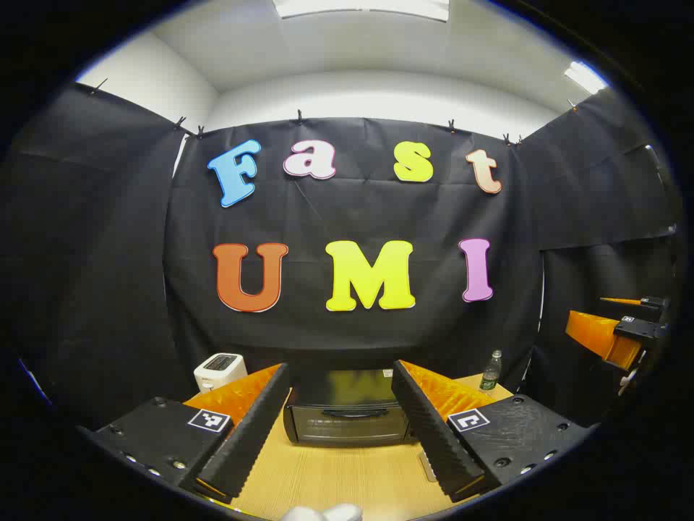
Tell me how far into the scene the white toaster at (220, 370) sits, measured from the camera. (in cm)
around 53.4 centimeters

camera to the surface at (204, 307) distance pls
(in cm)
around 78.2 centimeters

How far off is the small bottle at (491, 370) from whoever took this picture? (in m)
around 0.525 meters

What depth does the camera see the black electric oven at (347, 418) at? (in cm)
around 38.0 centimeters

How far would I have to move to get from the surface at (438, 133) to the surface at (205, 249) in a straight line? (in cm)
around 126.6 centimeters

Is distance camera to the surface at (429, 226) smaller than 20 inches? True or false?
false

